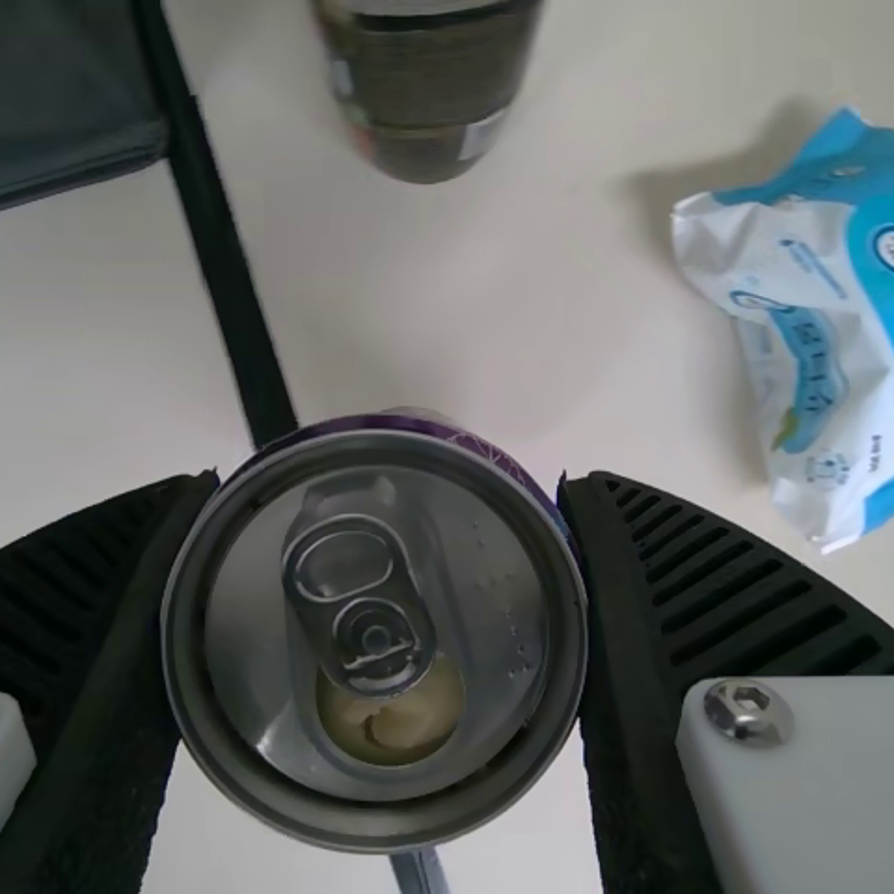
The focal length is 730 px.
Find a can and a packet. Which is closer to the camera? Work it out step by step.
Can: at (375, 624), depth ≈ 9.2 cm
Packet: at (855, 297), depth ≈ 22.5 cm
Depths: 9.2 < 22.5
Closer: can
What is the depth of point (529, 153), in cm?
29.4
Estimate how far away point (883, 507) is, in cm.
26.1
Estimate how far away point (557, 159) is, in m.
0.294
